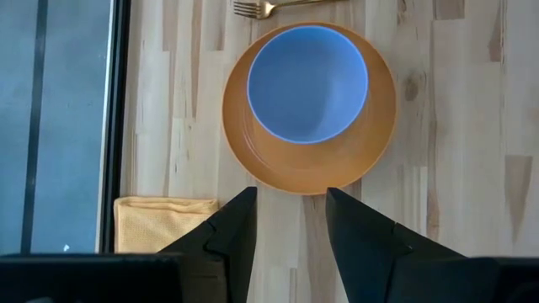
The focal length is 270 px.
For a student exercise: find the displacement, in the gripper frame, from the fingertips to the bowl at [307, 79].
Roughly 40mm to the right, 23mm up and 303mm forward.
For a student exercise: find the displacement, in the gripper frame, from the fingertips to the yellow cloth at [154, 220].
Roughly 201mm to the left, 195mm down and 280mm forward.
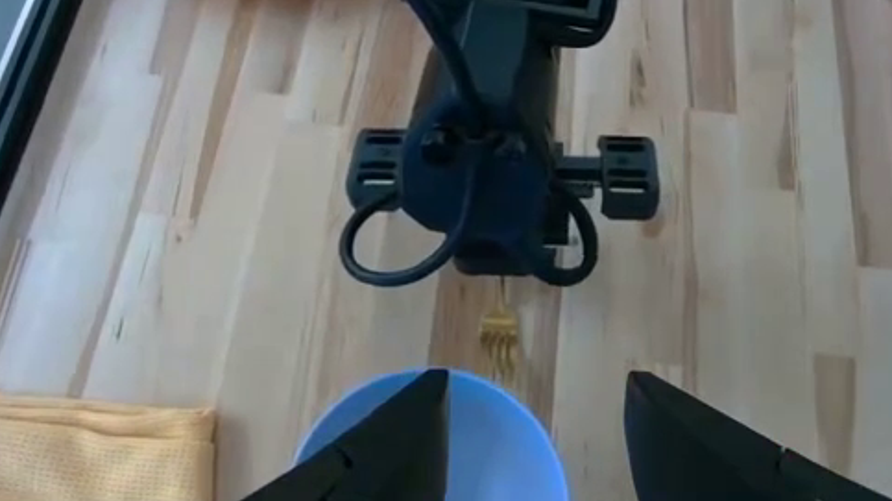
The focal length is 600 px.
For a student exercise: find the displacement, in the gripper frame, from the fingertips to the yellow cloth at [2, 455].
Roughly 307mm to the left, 156mm down and 205mm forward.
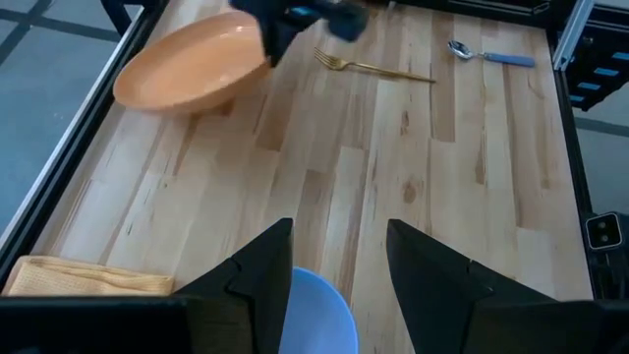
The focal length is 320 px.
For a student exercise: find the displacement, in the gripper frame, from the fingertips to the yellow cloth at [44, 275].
Roughly 329mm to the left, 175mm down and 210mm forward.
